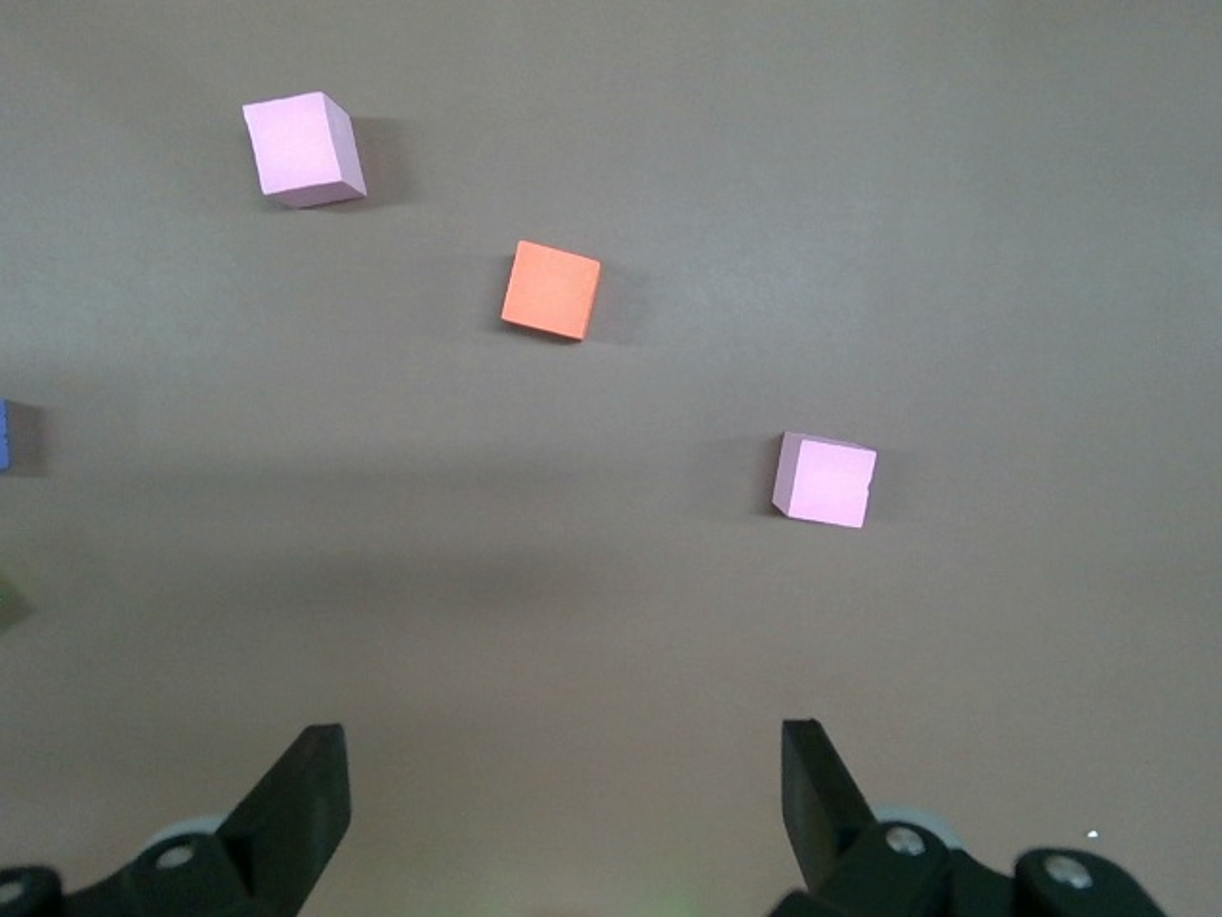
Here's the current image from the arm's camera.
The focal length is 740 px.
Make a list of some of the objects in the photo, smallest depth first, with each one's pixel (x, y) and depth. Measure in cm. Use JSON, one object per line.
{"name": "pink cube", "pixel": [306, 155], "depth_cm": 53.2}
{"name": "orange cube", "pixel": [548, 289], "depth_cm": 54.9}
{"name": "pink cube", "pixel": [816, 480], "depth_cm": 57.0}

